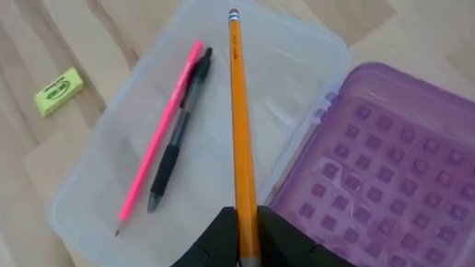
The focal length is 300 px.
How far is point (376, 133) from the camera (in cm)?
21.4
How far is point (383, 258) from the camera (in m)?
0.195
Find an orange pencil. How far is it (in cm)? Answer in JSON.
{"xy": [253, 261], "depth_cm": 8.6}
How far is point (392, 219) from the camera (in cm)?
19.9
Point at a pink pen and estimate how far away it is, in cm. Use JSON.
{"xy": [171, 107], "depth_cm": 24.5}
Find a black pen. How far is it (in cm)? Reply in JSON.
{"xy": [202, 64], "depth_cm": 24.5}
